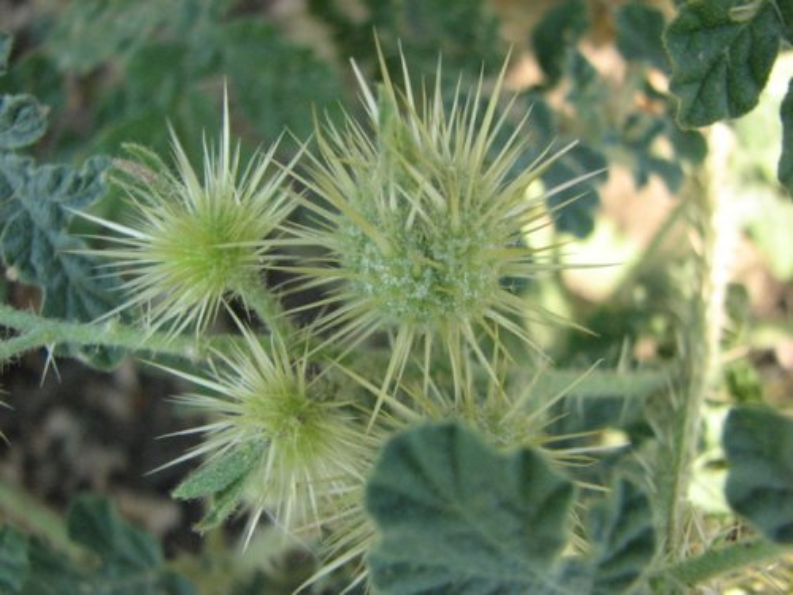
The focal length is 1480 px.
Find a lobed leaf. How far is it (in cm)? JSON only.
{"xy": [111, 537], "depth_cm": 17.7}
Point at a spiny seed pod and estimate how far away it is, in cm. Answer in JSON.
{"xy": [424, 222], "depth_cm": 13.1}
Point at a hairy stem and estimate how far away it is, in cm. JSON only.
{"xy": [265, 307], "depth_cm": 14.0}
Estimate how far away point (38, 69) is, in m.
0.19
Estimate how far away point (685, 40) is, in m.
0.14
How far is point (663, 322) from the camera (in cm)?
20.7
